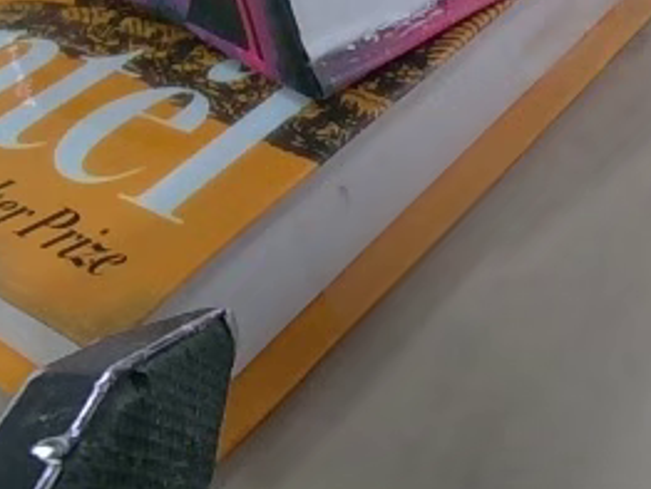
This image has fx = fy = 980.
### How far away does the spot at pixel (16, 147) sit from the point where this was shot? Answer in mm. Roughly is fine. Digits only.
150

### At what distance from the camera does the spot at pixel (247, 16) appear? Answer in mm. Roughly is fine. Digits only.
138

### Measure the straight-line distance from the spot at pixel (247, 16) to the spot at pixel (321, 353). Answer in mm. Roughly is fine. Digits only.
50

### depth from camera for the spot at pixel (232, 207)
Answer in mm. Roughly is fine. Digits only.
130

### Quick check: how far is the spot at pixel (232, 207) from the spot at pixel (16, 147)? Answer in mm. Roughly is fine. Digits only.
39

